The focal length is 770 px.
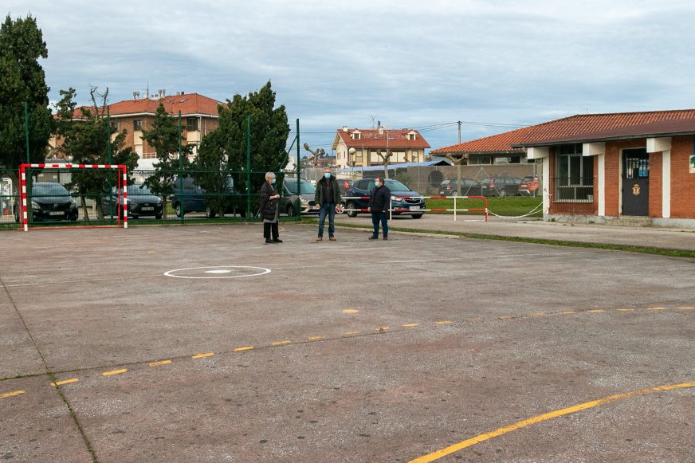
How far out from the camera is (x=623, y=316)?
8.33 m

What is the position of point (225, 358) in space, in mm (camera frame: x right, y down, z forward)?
(-1021, 1066, 6499)

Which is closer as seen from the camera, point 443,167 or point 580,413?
point 580,413

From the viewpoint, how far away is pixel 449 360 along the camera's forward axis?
20.8 feet

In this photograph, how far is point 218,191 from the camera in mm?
29002

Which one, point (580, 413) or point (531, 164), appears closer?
point (580, 413)

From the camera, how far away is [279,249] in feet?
56.9

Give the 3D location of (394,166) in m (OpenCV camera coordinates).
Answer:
(3.97, -5.49, 65.61)

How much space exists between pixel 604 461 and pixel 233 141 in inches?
1008

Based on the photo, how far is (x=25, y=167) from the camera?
25034mm

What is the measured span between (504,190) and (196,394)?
172 feet

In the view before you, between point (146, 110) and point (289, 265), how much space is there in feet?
213

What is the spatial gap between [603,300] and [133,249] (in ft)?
37.2

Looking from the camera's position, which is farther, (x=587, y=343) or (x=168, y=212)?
(x=168, y=212)

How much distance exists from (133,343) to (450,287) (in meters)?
5.00

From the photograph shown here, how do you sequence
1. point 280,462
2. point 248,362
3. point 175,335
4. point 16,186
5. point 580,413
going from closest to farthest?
point 280,462, point 580,413, point 248,362, point 175,335, point 16,186

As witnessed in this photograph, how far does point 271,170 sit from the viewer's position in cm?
2921

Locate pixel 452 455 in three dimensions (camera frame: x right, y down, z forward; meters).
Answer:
(0.57, 1.22, 4.19)

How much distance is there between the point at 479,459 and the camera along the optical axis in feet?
13.6

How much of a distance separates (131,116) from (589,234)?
6157 cm

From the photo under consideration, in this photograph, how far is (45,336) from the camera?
7.45m

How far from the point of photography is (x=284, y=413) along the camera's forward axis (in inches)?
195

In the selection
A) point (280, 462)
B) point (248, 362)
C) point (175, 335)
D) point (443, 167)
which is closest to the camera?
point (280, 462)
